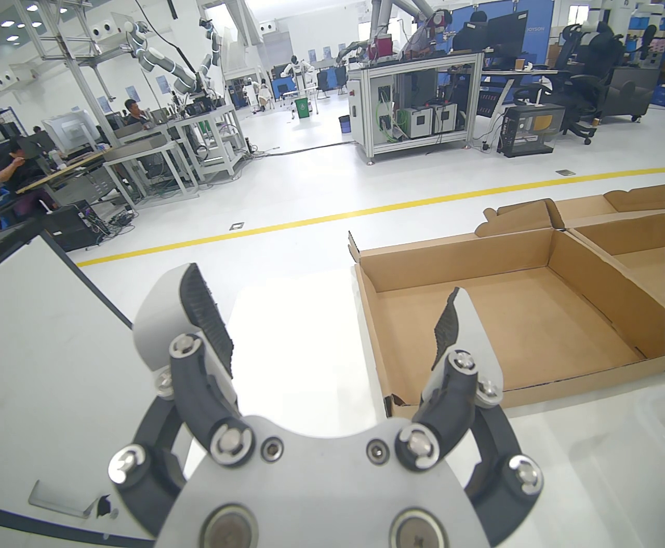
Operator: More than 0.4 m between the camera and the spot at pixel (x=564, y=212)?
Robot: yes
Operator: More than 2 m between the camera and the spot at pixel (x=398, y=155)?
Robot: yes
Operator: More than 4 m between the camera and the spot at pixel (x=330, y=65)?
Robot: yes
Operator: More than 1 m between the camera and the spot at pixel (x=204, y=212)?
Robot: yes
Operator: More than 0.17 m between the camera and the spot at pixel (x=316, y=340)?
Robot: yes
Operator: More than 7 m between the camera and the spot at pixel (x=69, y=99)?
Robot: no
